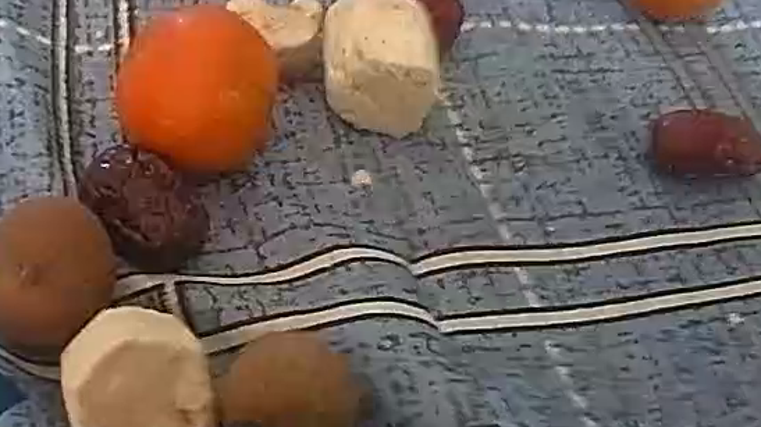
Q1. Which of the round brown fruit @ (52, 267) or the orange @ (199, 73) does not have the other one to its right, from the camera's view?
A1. the orange

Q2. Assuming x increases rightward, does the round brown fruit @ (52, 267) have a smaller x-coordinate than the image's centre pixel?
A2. yes

